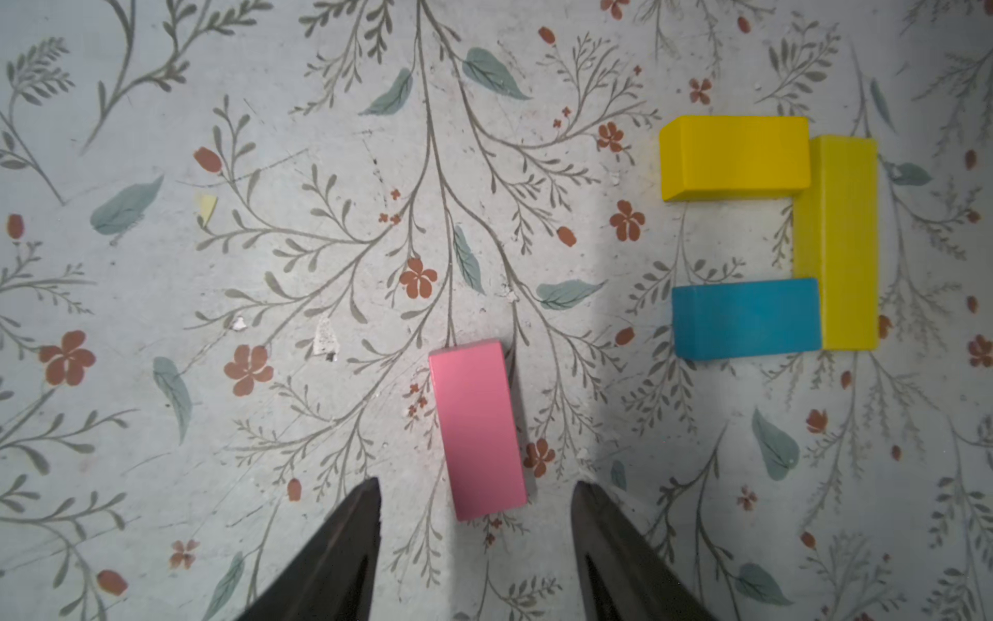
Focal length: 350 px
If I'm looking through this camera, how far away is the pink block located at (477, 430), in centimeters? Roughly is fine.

13 centimeters.

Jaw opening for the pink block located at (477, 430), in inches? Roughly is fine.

1 inch.

